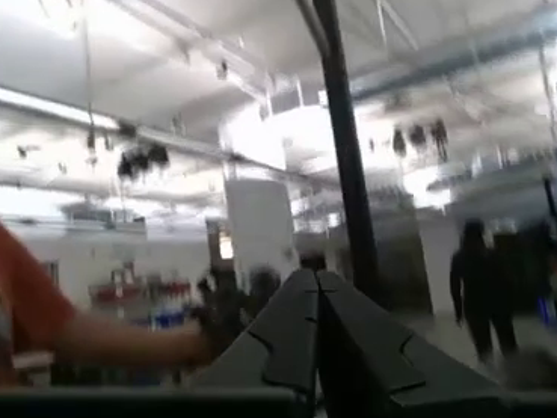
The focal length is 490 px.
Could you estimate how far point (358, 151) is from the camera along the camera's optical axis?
81.4cm

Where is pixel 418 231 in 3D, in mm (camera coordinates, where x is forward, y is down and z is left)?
(5142, 235, -1457)

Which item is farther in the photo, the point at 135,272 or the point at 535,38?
the point at 135,272

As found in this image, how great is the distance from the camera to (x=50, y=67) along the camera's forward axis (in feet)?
12.390

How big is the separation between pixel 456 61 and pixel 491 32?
1.038 feet

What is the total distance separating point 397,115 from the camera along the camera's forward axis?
5270 mm

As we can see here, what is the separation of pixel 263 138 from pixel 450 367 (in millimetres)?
4943

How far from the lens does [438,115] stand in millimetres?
5415

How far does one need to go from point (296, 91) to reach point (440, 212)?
1.969 meters

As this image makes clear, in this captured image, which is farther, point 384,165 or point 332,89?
point 384,165

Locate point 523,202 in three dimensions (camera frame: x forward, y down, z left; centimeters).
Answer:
(514.0, -6.3, -253.9)

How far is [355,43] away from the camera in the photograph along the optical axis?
4.099 meters

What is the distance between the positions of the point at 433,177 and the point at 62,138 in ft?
12.861

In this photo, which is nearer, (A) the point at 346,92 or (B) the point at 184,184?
(A) the point at 346,92

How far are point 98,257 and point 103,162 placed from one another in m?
1.080

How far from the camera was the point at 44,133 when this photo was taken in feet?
15.814

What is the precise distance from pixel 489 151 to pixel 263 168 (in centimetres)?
248.0

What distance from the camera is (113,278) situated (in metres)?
5.405

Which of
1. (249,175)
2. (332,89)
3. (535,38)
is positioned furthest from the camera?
(249,175)

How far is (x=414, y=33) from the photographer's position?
4.112 meters

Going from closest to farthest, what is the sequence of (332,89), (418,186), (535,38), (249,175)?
1. (332,89)
2. (535,38)
3. (249,175)
4. (418,186)

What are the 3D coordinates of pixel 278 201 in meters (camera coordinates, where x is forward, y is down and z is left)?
(4.464, -0.068, 0.002)

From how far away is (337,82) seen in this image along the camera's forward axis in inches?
33.06
